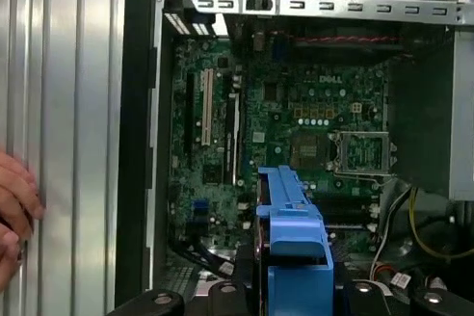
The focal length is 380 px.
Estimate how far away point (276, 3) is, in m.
0.29
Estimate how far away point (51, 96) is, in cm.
45.7
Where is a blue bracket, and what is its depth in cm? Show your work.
Location: (301, 285)
Edge pixels: (270, 257), (329, 252)
Span in pixels = √((329 − 270)² + (257 − 252)²) = 59 px
Real span ≈ 2.0 cm
Depth = focal length × real span / span in pixels = 380 × 2.0 / 59 = 12.9 cm
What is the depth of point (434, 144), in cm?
33.3
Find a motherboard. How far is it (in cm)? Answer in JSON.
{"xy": [253, 111], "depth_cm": 44.3}
